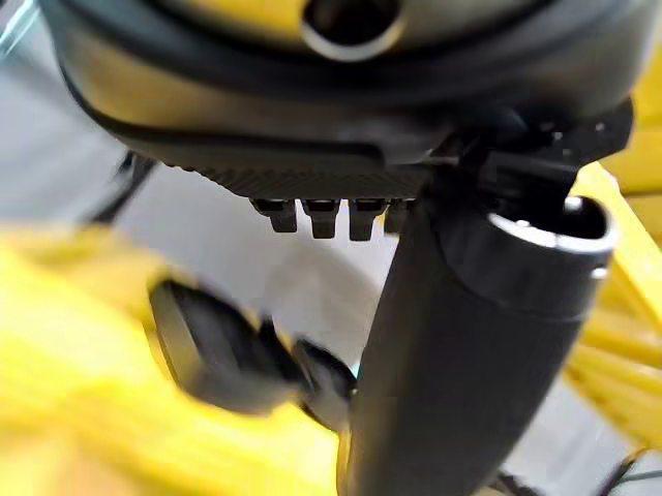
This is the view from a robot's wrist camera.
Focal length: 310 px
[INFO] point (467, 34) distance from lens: 4.2cm
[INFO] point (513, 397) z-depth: 6.1cm
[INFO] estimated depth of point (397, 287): 6.9cm
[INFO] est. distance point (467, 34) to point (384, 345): 6.1cm
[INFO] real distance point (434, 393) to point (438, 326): 1.6cm
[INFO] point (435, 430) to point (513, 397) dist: 1.9cm
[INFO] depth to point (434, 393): 6.6cm
